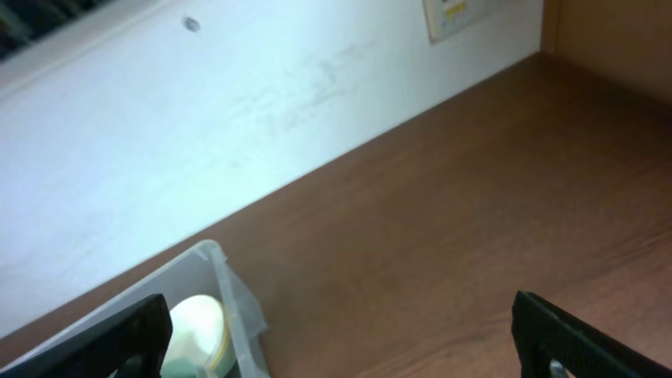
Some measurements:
[request] Depth of the spot at pixel (450, 65) from the viewer?
a) 491.2 cm
b) 125.9 cm
c) 248.7 cm
d) 63.8 cm
[reply] d)
[request] Depth of the spot at pixel (358, 193) from the viewer?
a) 60.7 cm
b) 111.3 cm
[reply] a)
[request] Depth of the spot at pixel (326, 57) from the viewer?
a) 167.2 cm
b) 55.6 cm
c) 96.4 cm
[reply] b)
[request] Depth of the spot at pixel (453, 153) from the viewer?
a) 128.6 cm
b) 58.7 cm
[reply] b)
